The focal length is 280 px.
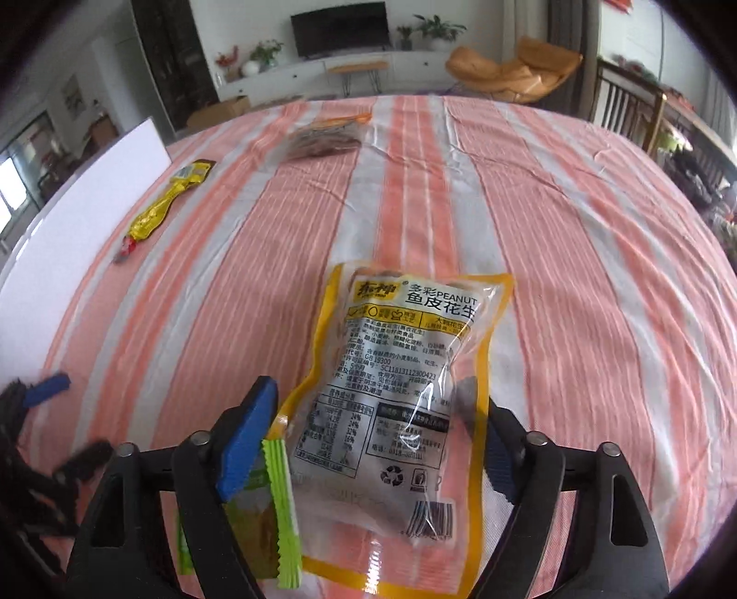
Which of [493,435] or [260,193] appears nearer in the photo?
[493,435]

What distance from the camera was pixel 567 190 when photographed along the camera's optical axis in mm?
196

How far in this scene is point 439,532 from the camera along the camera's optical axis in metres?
0.080

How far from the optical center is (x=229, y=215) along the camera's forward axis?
22.0 centimetres

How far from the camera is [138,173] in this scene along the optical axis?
28.9 centimetres

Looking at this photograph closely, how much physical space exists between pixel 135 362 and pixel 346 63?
8.918 feet

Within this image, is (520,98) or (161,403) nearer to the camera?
(161,403)

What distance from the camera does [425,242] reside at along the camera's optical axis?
173mm

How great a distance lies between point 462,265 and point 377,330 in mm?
78

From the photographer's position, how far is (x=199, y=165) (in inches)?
10.75

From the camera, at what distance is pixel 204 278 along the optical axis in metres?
0.180

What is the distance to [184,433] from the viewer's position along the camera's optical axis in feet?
0.388

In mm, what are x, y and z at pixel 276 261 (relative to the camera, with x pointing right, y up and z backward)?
(-58, 28, -179)

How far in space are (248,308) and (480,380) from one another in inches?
5.18

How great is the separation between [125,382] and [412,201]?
0.801ft

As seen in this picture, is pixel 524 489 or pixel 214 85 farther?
pixel 214 85

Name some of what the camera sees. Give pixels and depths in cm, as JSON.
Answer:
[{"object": "peanut bag", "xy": [406, 383], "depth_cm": 10.1}, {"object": "striped cloth", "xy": [576, 258], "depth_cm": 15.3}]

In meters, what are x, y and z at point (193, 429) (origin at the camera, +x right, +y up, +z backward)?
(-0.090, -0.066, -0.120)
